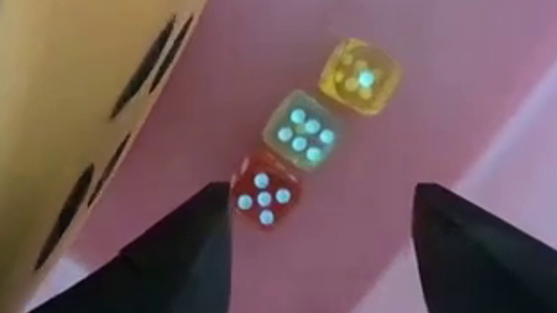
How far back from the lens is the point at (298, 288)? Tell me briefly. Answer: 0.150m, roughly.
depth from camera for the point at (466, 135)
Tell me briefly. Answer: 0.146m.
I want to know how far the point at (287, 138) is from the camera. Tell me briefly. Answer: Roughly 0.143m.
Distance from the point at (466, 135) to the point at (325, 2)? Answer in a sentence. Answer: That's roughly 0.049m.
